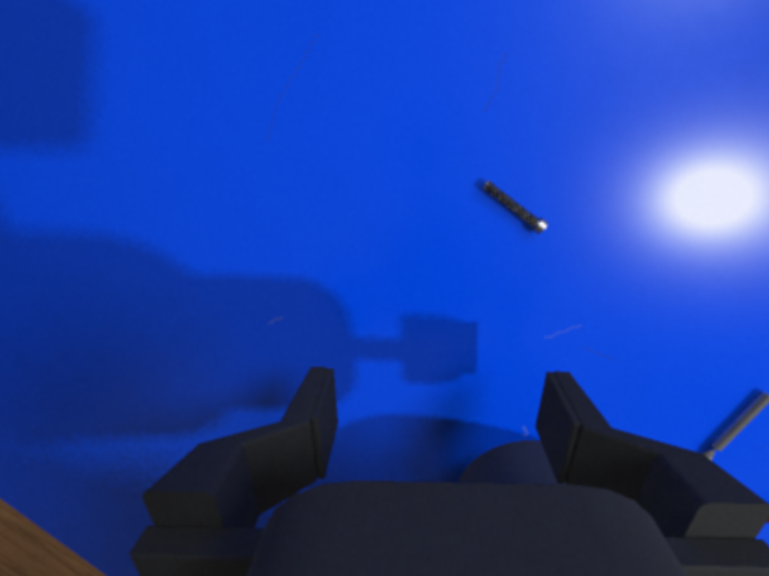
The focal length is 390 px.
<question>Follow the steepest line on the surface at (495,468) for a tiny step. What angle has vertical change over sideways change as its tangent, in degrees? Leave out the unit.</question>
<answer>78</answer>
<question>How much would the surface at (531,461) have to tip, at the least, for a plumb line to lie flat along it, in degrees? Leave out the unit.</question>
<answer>12</answer>
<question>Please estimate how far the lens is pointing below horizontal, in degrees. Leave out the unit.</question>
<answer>71</answer>
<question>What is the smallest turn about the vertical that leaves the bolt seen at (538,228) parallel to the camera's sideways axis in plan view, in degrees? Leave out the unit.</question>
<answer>34</answer>
